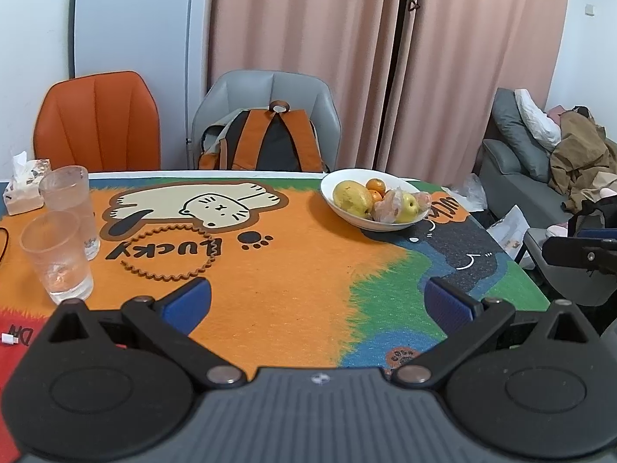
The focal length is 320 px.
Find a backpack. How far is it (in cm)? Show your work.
Location: (270, 139)
Opposite edges: (202, 134), (316, 136)
Size in the image = √((316 − 202)² + (136 − 134)²) = 114 px
Real size ≈ 34.4 cm
Distance from the camera = focal length × real size ÷ size in the image = 320 × 34.4 ÷ 114 = 96.6 cm
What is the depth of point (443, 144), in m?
1.989
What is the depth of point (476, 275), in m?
0.472
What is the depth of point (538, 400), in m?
0.043
